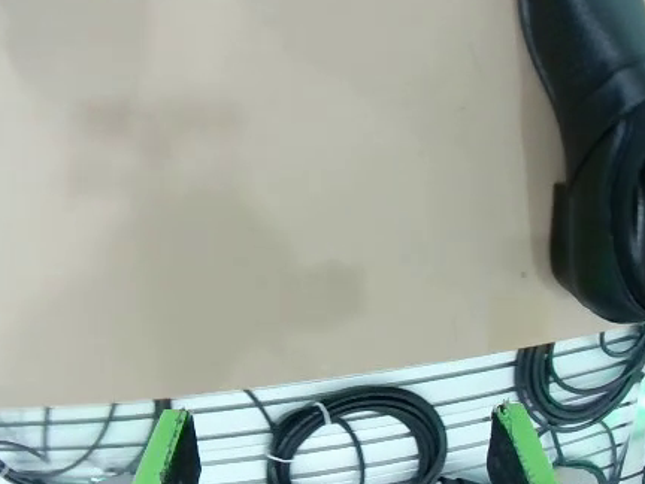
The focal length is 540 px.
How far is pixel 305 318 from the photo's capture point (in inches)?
12.30

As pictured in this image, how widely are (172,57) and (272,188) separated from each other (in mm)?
90

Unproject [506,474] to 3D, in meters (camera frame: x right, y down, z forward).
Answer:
(0.045, 0.055, 0.116)

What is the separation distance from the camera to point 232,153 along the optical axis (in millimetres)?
285

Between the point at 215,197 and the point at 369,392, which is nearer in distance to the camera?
the point at 215,197

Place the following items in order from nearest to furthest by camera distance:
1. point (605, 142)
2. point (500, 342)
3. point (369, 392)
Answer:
point (605, 142) < point (500, 342) < point (369, 392)

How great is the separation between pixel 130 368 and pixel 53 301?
0.062 m

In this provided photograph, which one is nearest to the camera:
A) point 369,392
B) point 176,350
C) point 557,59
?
point 557,59

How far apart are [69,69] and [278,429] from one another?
1.161 ft

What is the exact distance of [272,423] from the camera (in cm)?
48.3

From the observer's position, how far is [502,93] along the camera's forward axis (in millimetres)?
299

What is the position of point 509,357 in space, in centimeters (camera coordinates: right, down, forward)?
(18.7, 11.4, 50.6)

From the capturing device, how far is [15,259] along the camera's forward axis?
0.279 m

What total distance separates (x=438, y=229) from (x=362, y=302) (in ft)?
0.204

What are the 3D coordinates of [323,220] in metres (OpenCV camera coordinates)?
(0.000, -0.012, 0.301)

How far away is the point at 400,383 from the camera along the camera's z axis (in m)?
0.496

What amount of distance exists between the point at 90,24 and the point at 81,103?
0.144ft

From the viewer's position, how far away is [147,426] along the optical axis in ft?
1.524

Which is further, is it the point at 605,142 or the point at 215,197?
the point at 215,197

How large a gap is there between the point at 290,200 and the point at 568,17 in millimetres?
183

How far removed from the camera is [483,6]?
0.285 metres

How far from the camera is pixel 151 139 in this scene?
277 millimetres

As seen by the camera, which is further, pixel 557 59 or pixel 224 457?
pixel 224 457
